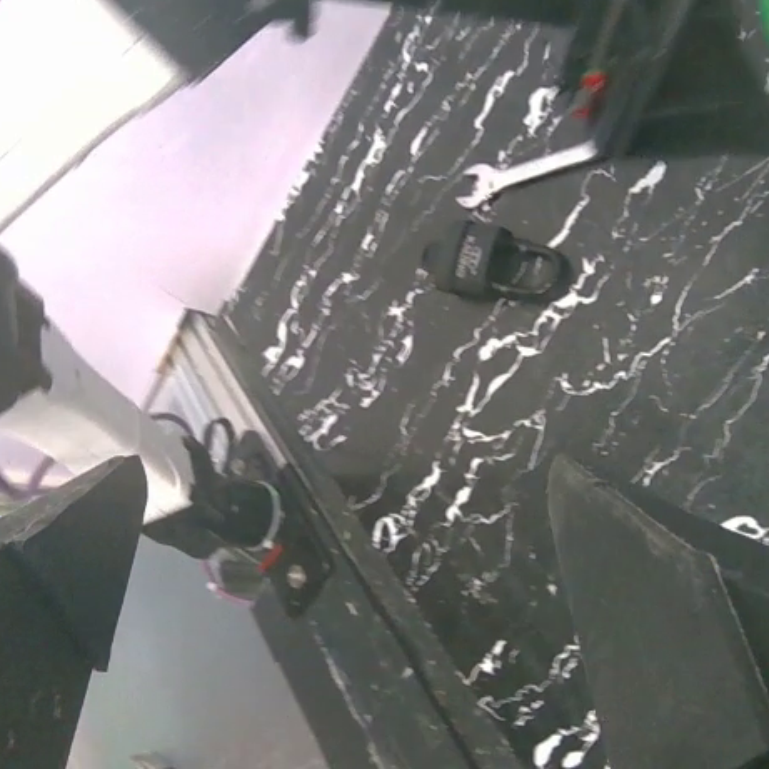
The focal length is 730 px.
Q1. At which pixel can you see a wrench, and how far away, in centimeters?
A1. (532, 169), 54.7 centimeters

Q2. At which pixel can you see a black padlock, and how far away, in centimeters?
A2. (491, 266), 53.3 centimeters

